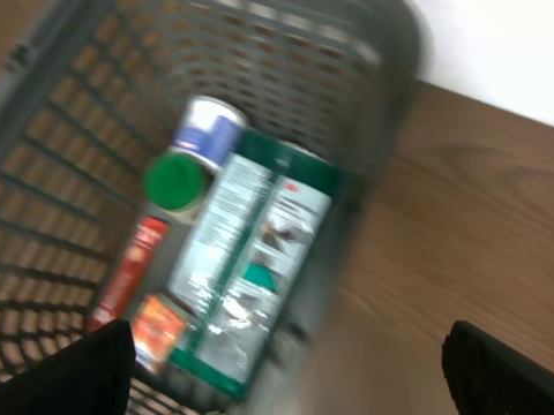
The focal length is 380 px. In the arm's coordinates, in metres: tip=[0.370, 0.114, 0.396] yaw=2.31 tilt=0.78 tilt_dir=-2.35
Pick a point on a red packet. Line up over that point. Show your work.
Red packet: at (158, 327)
Where the gripper would land: (296, 336)
Error right in the image: about -0.161 m
Error up in the image: about 0.006 m
Image right, in the arm's axes = (cos(yaw), sin(yaw)) = (cos(2.31), sin(2.31)) = (-0.674, 0.739)
Image up, in the arm's axes = (-sin(yaw), cos(yaw)) = (-0.739, -0.674)
Move = error right * image right + error up * image up = -0.161 * (-0.674, 0.739) + 0.006 * (-0.739, -0.674) = (0.104, -0.123) m
Goal = tip + move = (0.370, 0.114) + (0.104, -0.123) = (0.474, -0.009) m
Distance to move = sqrt(0.104^2 + (-0.123)^2) = 0.161 m
Lined up before the move (within 0.02 m)? 0.161 >= 0.02, so no
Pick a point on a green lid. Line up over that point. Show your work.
Green lid: at (173, 179)
Where the gripper would land: (296, 336)
Error right in the image: about -0.146 m
Error up in the image: about 0.171 m
Image right, in the arm's axes = (cos(yaw), sin(yaw)) = (cos(2.31), sin(2.31)) = (-0.674, 0.739)
Image up, in the arm's axes = (-sin(yaw), cos(yaw)) = (-0.739, -0.674)
Move = error right * image right + error up * image up = -0.146 * (-0.674, 0.739) + 0.171 * (-0.739, -0.674) = (-0.028, -0.223) m
Goal = tip + move = (0.370, 0.114) + (-0.028, -0.223) = (0.342, -0.109) m
Distance to move = sqrt((-0.028)^2 + (-0.223)^2) = 0.225 m
Lined up before the move (within 0.02 m)? 0.225 >= 0.02, so no
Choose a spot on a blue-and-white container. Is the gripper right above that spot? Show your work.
Blue-and-white container: at (211, 127)
Where the gripper would land: (296, 336)
Error right in the image: about -0.108 m
Error up in the image: about 0.243 m
Image right, in the arm's axes = (cos(yaw), sin(yaw)) = (cos(2.31), sin(2.31)) = (-0.674, 0.739)
Image up, in the arm's axes = (-sin(yaw), cos(yaw)) = (-0.739, -0.674)
Move = error right * image right + error up * image up = -0.108 * (-0.674, 0.739) + 0.243 * (-0.739, -0.674) = (-0.107, -0.244) m
Goal = tip + move = (0.370, 0.114) + (-0.107, -0.244) = (0.263, -0.130) m
Distance to move = sqrt((-0.107)^2 + (-0.244)^2) = 0.266 m
Lined up (within 0.02 m)? 0.266 >= 0.02, so no
